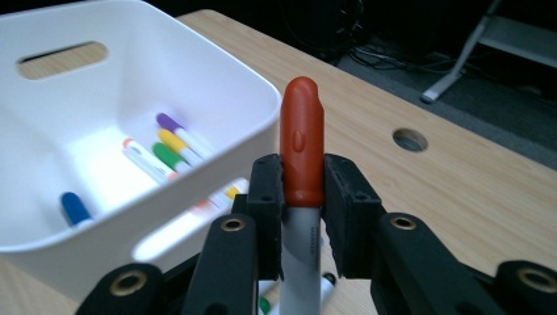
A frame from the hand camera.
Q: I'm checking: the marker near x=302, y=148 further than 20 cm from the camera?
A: No.
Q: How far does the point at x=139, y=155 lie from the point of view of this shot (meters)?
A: Approx. 0.318 m.
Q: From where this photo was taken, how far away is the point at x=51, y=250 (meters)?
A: Approx. 0.119 m.
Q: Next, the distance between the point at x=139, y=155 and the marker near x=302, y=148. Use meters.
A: Approx. 0.276 m.
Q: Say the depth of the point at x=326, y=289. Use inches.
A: Approx. 9.4 in.
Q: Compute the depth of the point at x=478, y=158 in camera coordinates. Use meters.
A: Approx. 0.380 m.
